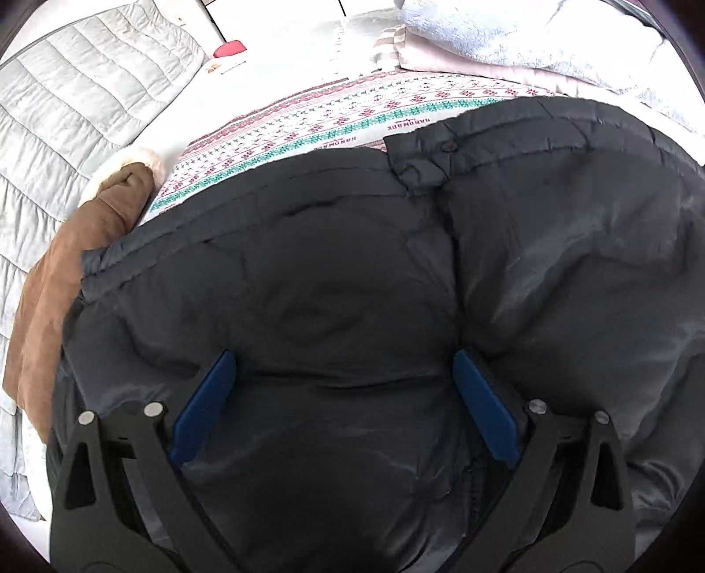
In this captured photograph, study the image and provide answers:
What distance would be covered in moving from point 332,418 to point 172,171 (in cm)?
39.1

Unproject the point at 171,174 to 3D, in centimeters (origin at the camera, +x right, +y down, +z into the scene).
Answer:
(-24.7, -15.4, 31.8)

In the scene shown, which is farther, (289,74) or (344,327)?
(289,74)

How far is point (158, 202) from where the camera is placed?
0.950 feet

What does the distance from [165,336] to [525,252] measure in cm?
18.4

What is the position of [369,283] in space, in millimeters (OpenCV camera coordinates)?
(12, 1, 114)

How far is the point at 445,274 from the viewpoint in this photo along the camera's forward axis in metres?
0.11

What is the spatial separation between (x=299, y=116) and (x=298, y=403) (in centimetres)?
28.9

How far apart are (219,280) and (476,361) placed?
0.410 feet

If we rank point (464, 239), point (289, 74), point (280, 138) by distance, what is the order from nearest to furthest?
point (464, 239) < point (280, 138) < point (289, 74)

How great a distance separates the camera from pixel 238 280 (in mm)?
130

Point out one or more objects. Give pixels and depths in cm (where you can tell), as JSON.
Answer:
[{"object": "grey quilted cover", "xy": [79, 97]}, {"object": "patterned knit blanket", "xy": [308, 118], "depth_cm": 25.9}, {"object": "dark puffy jacket", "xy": [352, 264], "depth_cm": 11.6}, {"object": "pale blue fleece", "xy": [528, 35]}, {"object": "brown garment", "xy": [66, 273]}]

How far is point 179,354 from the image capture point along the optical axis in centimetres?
12.7

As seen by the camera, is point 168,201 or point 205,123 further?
point 205,123

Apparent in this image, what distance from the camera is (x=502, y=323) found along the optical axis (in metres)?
0.09

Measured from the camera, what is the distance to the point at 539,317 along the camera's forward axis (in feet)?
0.26

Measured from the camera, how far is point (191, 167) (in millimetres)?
305

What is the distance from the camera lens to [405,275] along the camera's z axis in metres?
0.11
